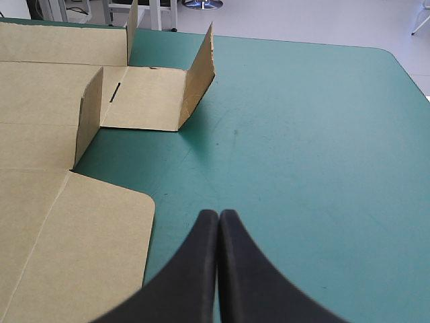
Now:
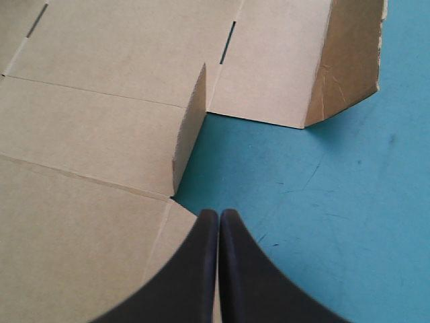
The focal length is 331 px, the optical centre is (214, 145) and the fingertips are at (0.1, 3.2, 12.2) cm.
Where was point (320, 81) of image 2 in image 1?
[184, 104]
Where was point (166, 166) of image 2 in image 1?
[64, 155]
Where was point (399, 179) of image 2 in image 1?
[244, 149]
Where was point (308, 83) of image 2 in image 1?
[176, 110]
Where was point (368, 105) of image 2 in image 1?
[217, 118]
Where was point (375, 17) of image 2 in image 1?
[208, 50]
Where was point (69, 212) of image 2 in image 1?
out of view
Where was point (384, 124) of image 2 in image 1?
[229, 126]
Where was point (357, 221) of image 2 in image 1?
[223, 172]
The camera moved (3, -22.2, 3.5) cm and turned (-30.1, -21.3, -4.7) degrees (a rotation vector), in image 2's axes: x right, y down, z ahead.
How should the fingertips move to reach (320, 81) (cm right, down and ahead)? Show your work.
Same point in image 1: (184, 104)
Lens distortion: small
Without the rotation = (184, 104) rotated by (30.1, 21.3, 4.7) degrees = (335, -113)
Disparity in y = -113 - 81 = -194 px
Pixels from centre = -113 - 145 = -258 px
Depth = (focal length * move down - pixels from centre * move ahead) / disparity = (331 * (-22.2) - (-258) * 3.5) / (-194) = (-7348.2 - (-903)) / (-194) = -6445.2 / (-194) = 33.2 cm
Right of the camera = (x - centre x) * depth / focal length = (320 - 214) * 33.2 / 331 = 10.6 cm
Down from the camera = (y - centre y) * depth / focal length = (81 - 145) * 33.2 / 331 = -6.4 cm
From the fingertips = (right, down, depth) - fingertips = (10.6, -6.4, 33.2) - (0.1, 3.2, 12.2) = (10.5, -9.6, 21.0) cm
Would the fingertips close on that exact spot? no
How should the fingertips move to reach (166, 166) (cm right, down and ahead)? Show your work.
Same point in image 1: (64, 155)
Lens distortion: small
Without the rotation = (64, 155) rotated by (30.1, 21.3, 4.7) degrees = (195, -36)
Disparity in y = -36 - 166 = -202 px
Pixels from centre = -36 - 145 = -181 px
Depth = (focal length * move down - pixels from centre * move ahead) / disparity = (331 * (-22.2) - (-181) * 3.5) / (-202) = (-7348.2 - (-633.5)) / (-202) = -6714.7 / (-202) = 33.2 cm
Right of the camera = (x - centre x) * depth / focal length = (166 - 214) * 33.2 / 331 = -4.8 cm
Down from the camera = (y - centre y) * depth / focal length = (166 - 145) * 33.2 / 331 = 2.1 cm
From the fingertips = (right, down, depth) - fingertips = (-4.8, 2.1, 33.2) - (0.1, 3.2, 12.2) = (-4.9, -1.1, 21.0) cm
Would the fingertips close on that exact spot? no
